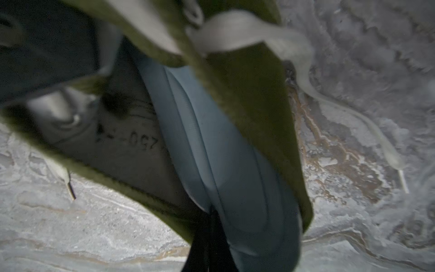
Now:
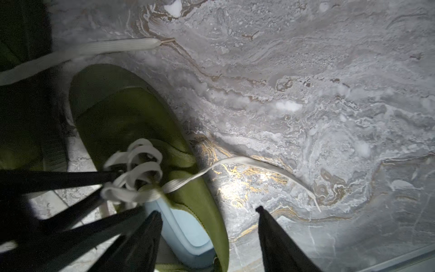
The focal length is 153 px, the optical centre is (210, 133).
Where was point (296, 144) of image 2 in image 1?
[419, 155]
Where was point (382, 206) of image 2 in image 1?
out of view
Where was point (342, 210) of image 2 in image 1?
out of view
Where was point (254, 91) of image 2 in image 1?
[408, 45]
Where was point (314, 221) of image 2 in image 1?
[382, 261]
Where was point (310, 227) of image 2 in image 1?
[374, 265]
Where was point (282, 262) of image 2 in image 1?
on the gripper
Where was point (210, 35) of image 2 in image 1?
out of view
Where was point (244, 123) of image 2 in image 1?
[364, 94]
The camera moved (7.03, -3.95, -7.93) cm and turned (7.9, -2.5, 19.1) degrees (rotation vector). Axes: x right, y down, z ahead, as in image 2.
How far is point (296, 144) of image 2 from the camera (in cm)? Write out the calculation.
Match in image 1: (419, 155)
Lens distortion: small
Corrected for the turn = (419, 155) rotated by (-7.9, 2.5, -19.1) degrees = (438, 103)
Parallax in x = 438 − 296 = 142 px
Pixels from centre = 438 − 210 = 228 px
Depth = (focal length × move right − pixels from centre × move ahead) ÷ parallax = (153 × 7.03 − 228 × (-7.93)) ÷ 142 = (1075.59 − (-1808.04)) ÷ 142 = 2883.63 ÷ 142 = 20.3 cm
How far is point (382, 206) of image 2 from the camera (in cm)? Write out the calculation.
Match in image 1: out of view, so can't triangulate
Depth by eye ≈ 21.1 cm
